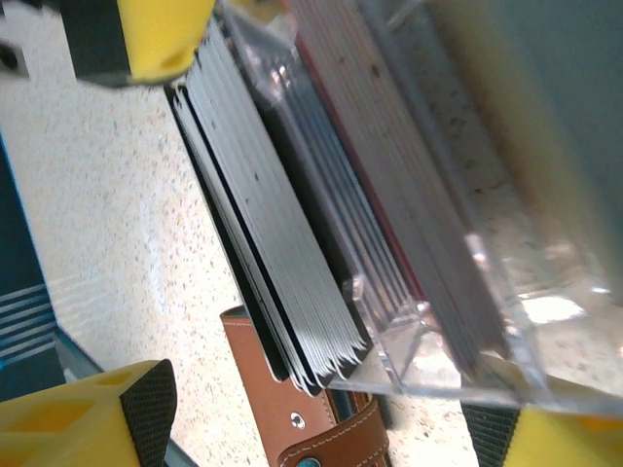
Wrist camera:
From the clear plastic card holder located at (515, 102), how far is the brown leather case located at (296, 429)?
16.3 centimeters
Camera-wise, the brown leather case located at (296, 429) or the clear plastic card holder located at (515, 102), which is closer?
the clear plastic card holder
